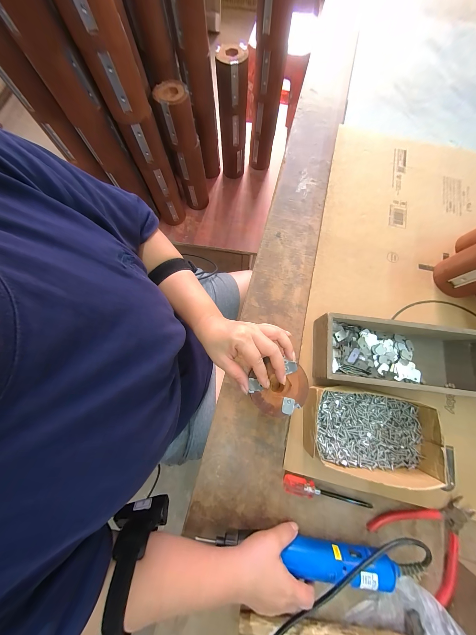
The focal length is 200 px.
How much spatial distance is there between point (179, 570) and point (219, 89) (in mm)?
933

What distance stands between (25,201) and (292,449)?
1.375 feet

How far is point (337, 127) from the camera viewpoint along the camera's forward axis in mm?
480

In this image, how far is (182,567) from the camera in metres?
0.24

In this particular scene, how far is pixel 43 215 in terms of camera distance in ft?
0.49

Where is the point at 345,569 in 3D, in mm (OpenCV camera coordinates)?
(142, 334, 270)

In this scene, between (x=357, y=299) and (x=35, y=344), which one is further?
(x=357, y=299)

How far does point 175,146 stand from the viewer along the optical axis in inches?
20.27

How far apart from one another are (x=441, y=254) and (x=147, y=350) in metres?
0.56

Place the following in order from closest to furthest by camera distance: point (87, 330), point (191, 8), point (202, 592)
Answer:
point (87, 330)
point (202, 592)
point (191, 8)

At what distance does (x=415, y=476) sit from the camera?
0.950ft

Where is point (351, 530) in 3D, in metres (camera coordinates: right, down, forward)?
(0.172, 0.324, 0.308)

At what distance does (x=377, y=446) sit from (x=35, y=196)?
1.615ft

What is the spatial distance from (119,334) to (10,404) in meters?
0.07

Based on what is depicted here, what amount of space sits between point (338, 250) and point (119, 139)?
1.781ft

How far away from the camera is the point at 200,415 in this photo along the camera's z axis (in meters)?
0.39

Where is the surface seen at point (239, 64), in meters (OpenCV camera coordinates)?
(0.003, -0.593, 0.477)

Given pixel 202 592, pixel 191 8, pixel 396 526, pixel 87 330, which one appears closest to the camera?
pixel 87 330

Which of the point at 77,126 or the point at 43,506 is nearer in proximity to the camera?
the point at 43,506

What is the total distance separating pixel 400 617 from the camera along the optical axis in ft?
0.91

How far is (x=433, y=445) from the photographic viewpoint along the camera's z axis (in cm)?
29.6

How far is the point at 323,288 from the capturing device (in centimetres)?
39.1

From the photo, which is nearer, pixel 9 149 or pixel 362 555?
pixel 9 149
